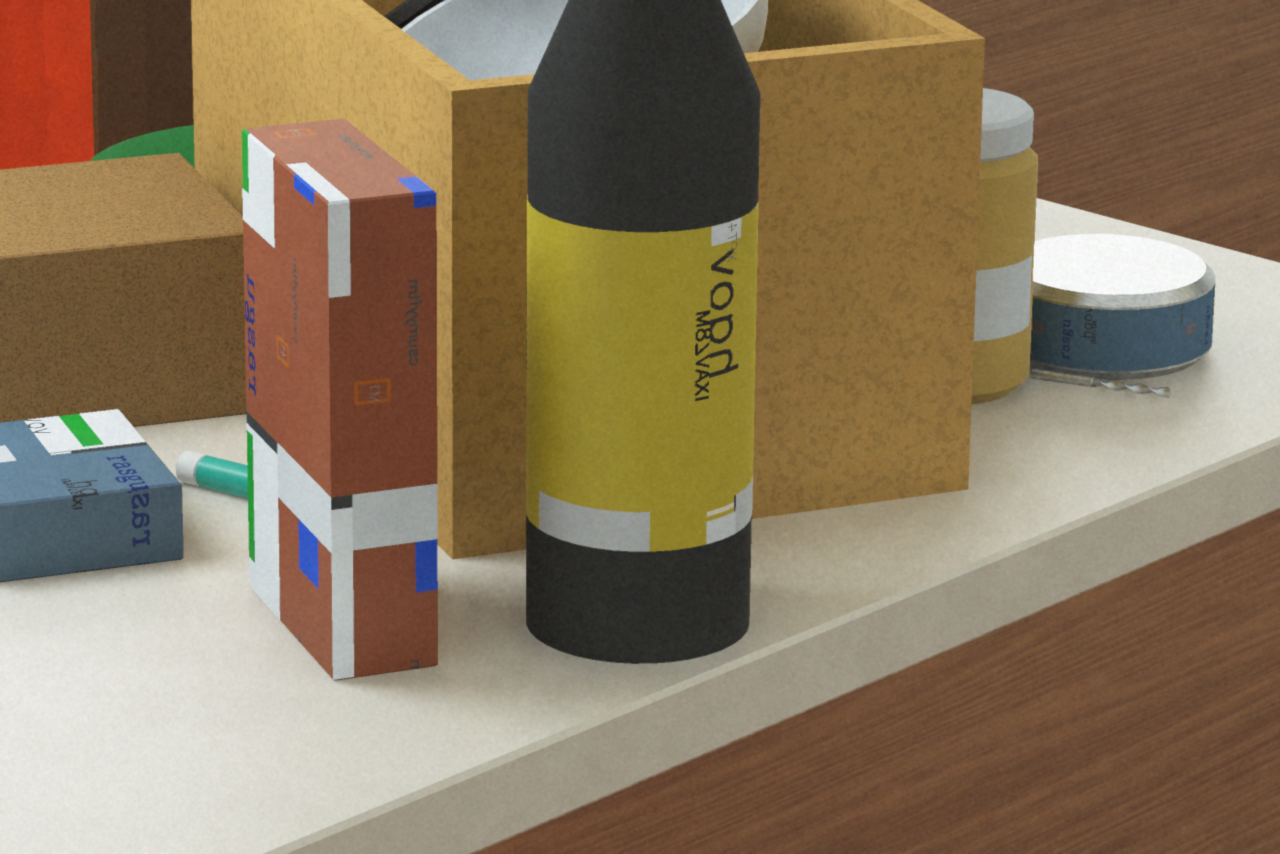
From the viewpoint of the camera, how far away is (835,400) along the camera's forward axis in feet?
5.696

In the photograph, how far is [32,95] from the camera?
302.1 cm

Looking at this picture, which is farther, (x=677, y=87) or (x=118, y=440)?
(x=118, y=440)

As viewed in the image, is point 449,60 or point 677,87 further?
point 449,60

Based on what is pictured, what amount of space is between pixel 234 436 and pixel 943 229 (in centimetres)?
28.3

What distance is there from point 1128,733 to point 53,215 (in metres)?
2.009

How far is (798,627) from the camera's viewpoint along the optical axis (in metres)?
1.643

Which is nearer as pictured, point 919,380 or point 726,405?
point 726,405

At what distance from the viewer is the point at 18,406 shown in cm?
180.2

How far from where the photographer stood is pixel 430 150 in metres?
1.668

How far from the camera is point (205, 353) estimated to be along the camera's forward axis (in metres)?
1.822

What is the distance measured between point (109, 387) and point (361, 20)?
0.608ft

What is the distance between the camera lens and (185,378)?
182.3 centimetres

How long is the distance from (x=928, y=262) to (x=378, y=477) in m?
0.256

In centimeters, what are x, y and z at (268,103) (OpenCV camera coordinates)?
(-14.1, -12.2, 183.7)

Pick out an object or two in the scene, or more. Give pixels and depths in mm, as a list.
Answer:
- box (341, 395): 1561 mm

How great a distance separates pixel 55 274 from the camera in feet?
5.874

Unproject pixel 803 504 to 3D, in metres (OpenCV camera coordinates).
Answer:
(0.059, 0.028, 1.745)
